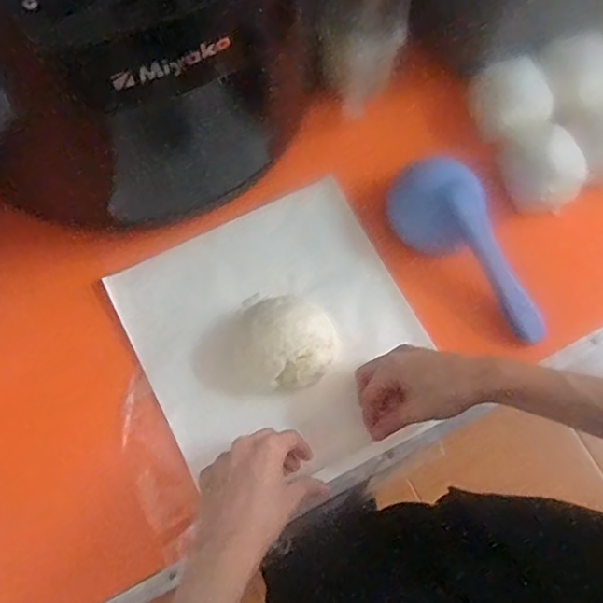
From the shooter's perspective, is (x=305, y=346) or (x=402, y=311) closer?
(x=305, y=346)

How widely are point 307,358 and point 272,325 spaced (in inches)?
1.70

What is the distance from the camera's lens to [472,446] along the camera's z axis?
1.650 ft

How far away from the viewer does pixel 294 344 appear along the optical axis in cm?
49.2

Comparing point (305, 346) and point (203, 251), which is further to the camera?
point (203, 251)

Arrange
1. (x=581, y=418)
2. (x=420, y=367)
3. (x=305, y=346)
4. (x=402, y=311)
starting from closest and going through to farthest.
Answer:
(x=581, y=418), (x=420, y=367), (x=305, y=346), (x=402, y=311)

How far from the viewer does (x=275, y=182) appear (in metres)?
0.608

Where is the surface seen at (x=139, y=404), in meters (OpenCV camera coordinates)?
(-0.147, 0.094, 0.519)

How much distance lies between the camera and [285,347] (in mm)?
486

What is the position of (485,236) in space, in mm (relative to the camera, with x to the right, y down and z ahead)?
(169, -59, 522)

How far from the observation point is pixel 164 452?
51.1 centimetres

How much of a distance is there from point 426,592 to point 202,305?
0.325 metres

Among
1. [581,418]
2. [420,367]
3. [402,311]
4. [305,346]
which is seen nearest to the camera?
[581,418]

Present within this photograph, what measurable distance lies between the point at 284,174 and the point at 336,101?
0.302ft

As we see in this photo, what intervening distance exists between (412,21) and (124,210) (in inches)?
13.13

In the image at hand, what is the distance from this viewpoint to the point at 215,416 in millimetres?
521

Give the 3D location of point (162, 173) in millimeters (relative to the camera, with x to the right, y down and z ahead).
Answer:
(-133, -123, 545)

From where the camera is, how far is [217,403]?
52.4 centimetres

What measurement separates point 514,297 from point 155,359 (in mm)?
339

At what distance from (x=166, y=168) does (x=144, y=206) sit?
4.3 centimetres

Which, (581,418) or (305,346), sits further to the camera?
(305,346)

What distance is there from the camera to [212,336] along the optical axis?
0.539 metres

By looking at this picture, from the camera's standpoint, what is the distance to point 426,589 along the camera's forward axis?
0.492 meters
